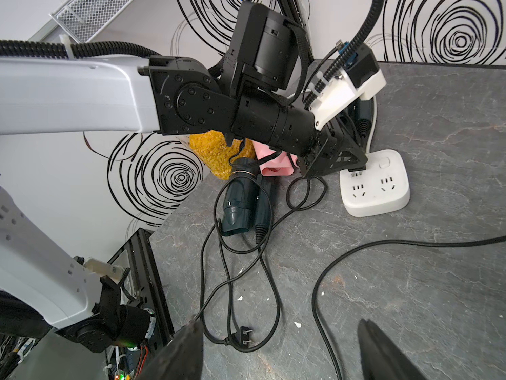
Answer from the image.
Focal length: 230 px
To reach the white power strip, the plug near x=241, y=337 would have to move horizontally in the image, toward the right.
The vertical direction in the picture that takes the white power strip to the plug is down.
